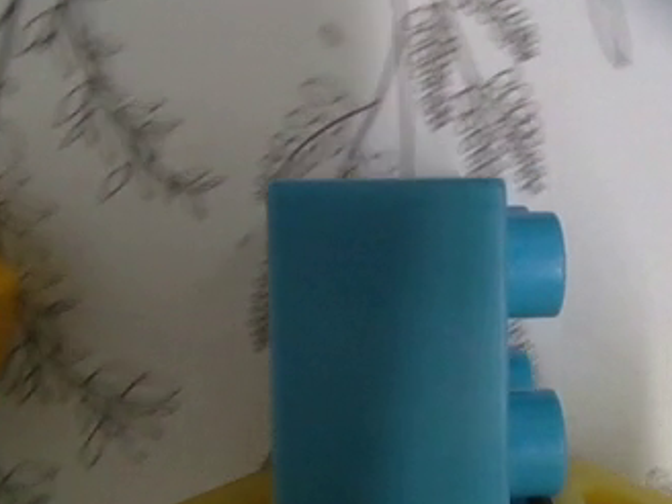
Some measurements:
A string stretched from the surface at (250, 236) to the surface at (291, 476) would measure 0.040 m.
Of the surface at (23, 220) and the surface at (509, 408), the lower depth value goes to the surface at (509, 408).
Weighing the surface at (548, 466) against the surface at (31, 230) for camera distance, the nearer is the surface at (548, 466).
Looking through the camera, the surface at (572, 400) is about 0.094 m away.
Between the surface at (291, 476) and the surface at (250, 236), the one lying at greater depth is the surface at (250, 236).
